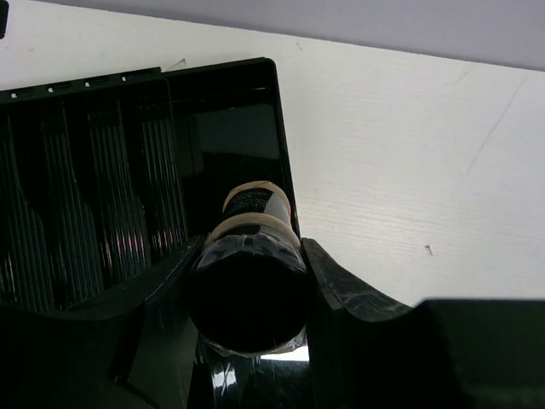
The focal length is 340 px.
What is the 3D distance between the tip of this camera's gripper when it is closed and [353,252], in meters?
0.162

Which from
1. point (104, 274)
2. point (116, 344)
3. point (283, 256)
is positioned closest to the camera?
point (116, 344)

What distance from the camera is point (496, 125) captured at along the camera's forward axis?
0.289 metres

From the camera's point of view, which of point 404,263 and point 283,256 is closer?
point 283,256

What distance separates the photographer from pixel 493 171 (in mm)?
289

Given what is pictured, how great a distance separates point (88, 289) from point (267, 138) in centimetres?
19.6

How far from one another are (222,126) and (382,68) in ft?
0.485

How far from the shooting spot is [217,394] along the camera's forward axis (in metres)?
0.274

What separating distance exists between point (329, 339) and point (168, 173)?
0.231m

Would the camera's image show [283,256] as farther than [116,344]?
Yes

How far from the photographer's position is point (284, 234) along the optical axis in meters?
0.123

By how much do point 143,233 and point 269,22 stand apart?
0.677 feet

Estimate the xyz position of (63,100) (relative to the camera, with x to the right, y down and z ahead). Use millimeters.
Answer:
(-150, -80, 245)

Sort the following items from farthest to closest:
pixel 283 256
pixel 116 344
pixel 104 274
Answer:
pixel 104 274 → pixel 283 256 → pixel 116 344

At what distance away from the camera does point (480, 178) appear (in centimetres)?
28.9

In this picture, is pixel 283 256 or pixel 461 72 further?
pixel 461 72

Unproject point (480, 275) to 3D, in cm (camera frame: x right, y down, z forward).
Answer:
(18.7, 5.9, 28.8)

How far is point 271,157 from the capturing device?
28.4 cm

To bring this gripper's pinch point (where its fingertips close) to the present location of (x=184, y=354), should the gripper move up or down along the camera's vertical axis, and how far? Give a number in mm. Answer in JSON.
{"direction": "down", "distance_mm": 31}

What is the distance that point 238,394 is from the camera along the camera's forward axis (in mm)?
278

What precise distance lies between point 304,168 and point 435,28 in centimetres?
15.8

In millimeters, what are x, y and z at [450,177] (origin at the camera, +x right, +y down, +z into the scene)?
(160, -26, 289)

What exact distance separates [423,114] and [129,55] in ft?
0.858

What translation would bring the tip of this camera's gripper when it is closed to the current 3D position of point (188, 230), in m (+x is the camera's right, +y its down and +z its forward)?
(-0.060, 0.002, 0.132)

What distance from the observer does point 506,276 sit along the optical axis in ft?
0.944

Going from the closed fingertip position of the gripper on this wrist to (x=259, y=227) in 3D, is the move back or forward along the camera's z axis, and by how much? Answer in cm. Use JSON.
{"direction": "back", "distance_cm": 3.2}

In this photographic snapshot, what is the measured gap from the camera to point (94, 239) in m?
0.278
